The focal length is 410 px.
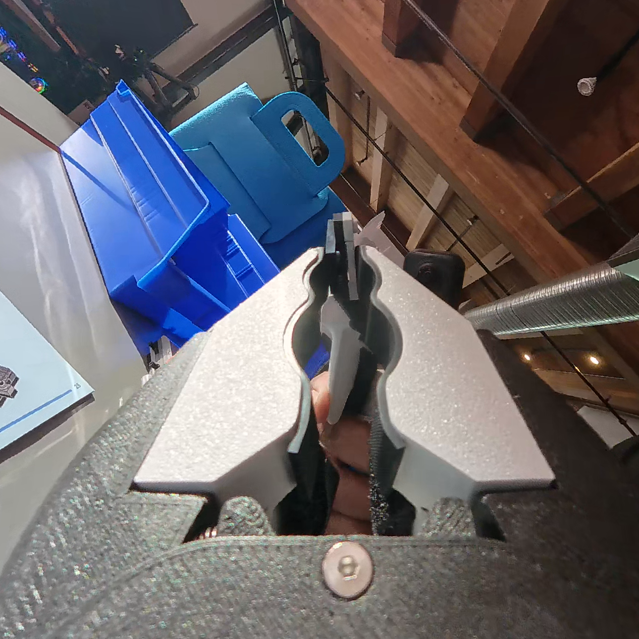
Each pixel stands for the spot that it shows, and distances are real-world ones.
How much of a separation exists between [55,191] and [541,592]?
1.410 feet

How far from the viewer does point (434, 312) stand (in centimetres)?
9.9

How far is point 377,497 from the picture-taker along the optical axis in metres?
0.156

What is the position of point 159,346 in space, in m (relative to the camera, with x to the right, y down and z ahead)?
(-0.112, 0.017, 0.299)

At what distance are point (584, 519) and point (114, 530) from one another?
0.068 meters

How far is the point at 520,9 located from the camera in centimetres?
242.0

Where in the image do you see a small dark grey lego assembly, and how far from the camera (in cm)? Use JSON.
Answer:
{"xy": [345, 248], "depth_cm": 13.8}

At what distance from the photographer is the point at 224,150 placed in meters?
0.701

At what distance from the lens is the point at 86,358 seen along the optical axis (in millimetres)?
234

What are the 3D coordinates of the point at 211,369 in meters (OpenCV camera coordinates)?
(-0.022, 0.010, 0.087)

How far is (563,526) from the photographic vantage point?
58 millimetres

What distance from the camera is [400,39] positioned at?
3.789 metres

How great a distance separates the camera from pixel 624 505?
0.196 feet

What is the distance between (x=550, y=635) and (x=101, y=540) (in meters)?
0.058
